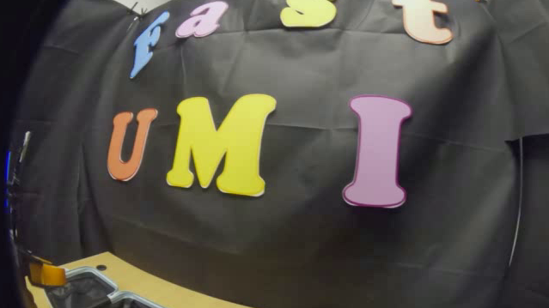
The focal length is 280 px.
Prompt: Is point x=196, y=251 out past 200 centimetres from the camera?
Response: No

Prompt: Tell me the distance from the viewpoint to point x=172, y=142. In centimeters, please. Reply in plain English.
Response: 95.1 centimetres from the camera.

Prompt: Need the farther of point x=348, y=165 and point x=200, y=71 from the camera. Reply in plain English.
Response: Probably point x=200, y=71.

